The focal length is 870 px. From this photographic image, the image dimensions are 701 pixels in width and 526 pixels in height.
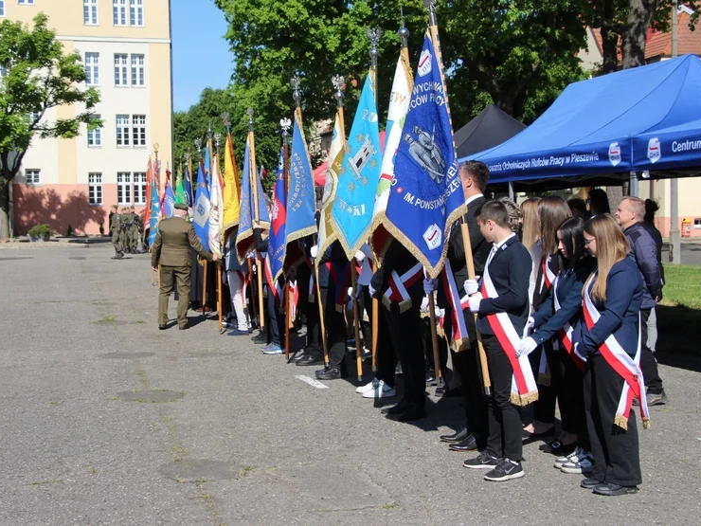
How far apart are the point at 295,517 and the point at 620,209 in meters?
4.26

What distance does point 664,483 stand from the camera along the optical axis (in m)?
5.85

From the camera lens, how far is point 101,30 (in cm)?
5435

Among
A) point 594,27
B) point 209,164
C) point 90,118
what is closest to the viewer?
point 209,164

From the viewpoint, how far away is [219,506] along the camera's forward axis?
17.7ft

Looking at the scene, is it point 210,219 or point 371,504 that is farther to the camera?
point 210,219

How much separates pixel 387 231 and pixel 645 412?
2515mm

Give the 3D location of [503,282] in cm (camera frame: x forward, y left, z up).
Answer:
(583, -102, -13)

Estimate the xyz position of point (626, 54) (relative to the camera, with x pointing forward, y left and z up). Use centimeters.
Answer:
(1622, -510, 385)

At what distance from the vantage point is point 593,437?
577 cm

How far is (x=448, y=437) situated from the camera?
22.8ft

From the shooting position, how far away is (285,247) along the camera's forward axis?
1035cm

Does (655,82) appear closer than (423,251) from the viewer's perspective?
No

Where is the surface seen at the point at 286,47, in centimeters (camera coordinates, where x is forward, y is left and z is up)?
(3076, 225, 757)

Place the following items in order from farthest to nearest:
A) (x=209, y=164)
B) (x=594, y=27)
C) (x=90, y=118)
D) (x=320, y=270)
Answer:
(x=90, y=118), (x=594, y=27), (x=209, y=164), (x=320, y=270)

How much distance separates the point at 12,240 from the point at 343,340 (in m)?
38.1

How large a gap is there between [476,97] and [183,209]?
2065 cm

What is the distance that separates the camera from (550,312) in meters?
6.16

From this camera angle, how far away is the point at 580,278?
19.3 feet

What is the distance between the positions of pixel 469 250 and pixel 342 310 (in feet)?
12.4

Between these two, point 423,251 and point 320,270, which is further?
point 320,270

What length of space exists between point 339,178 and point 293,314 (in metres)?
2.74

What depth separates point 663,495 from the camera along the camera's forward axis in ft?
18.4
